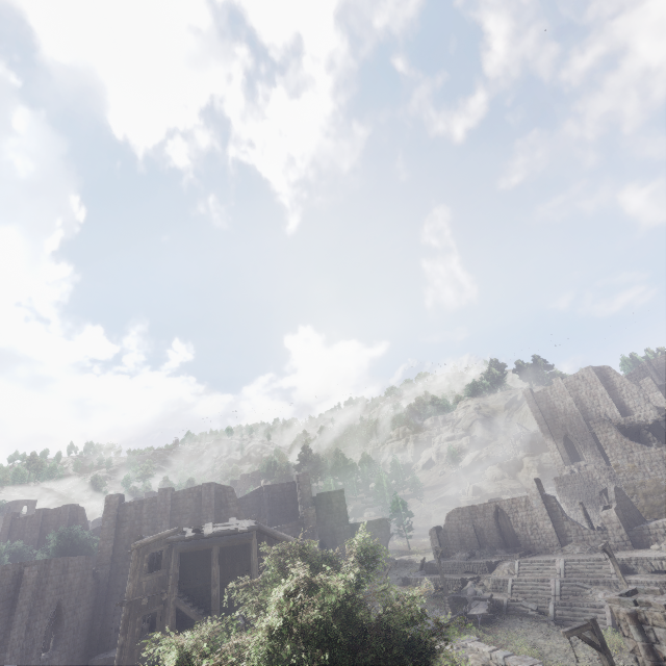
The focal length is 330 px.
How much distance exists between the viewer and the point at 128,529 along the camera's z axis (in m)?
32.5

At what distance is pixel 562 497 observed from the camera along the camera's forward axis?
45.1 m

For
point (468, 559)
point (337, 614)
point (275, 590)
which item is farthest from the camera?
point (468, 559)

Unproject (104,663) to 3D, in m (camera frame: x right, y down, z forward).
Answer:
(-17.83, 25.80, 26.00)

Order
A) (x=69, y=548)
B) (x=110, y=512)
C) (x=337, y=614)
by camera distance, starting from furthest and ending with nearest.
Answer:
(x=69, y=548), (x=110, y=512), (x=337, y=614)

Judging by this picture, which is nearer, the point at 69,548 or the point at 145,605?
the point at 145,605

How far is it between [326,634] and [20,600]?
87.6ft

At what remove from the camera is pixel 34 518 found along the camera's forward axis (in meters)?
51.0

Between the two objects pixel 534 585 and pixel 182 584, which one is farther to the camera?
pixel 534 585

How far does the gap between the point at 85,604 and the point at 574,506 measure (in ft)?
180

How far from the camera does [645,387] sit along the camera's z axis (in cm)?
4281

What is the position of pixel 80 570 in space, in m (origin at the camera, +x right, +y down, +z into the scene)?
(-20.98, 19.77, 27.69)

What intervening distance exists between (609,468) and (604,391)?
34.1ft

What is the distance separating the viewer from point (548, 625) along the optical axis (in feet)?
76.9

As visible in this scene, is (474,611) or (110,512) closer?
(474,611)

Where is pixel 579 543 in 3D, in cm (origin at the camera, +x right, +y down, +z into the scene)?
(2219, 1900, 3003)

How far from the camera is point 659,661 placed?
11969 millimetres

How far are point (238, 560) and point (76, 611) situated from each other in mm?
16799

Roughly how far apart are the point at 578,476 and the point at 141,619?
5040cm

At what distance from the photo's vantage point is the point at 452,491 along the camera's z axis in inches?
3147

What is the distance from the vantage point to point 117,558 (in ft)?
103

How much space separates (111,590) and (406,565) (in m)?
34.6

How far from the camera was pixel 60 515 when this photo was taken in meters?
50.9
